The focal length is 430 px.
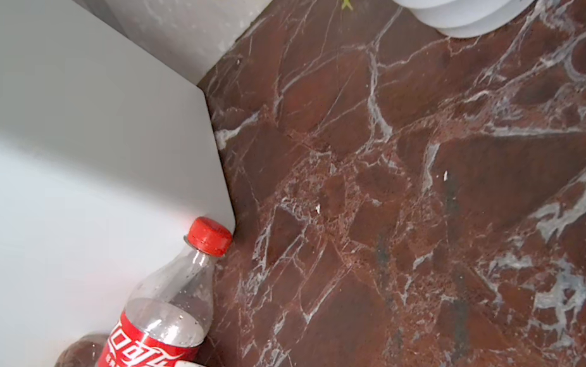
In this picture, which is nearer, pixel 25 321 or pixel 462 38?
pixel 462 38

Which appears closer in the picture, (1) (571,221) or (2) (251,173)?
(1) (571,221)

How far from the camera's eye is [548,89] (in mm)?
218

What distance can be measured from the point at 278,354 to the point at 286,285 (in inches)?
1.80

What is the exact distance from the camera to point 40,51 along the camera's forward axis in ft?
1.138

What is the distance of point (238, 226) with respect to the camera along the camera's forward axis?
380 mm

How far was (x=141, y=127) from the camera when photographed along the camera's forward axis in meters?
0.370

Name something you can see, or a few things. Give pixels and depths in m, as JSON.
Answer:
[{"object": "red-label bottle", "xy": [140, 359], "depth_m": 0.319}]

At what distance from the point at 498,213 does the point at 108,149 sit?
0.258 metres

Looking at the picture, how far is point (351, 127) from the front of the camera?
0.320 m

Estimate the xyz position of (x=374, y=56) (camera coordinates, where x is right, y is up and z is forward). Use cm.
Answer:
(6.3, 8.6, 32.9)

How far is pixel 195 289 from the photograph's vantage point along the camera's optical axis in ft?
1.114

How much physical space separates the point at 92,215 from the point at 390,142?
203mm

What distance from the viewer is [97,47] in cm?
40.3

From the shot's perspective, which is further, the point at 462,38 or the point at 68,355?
the point at 68,355

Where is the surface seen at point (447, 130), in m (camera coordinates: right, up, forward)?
(0.095, 0.030, 0.257)

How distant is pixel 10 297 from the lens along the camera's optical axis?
1.141 feet

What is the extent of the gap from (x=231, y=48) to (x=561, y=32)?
341 mm
